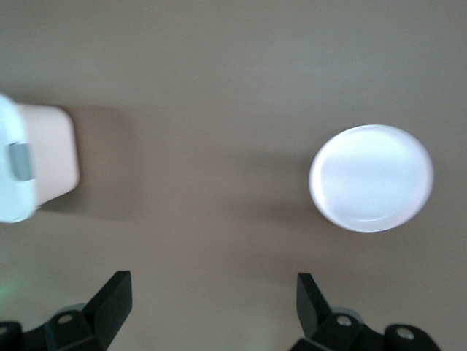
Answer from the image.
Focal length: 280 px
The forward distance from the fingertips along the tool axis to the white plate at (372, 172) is 32.2 cm.
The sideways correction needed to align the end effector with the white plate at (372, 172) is 24.9 cm right.
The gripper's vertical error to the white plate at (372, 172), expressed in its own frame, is 3.0 cm up.
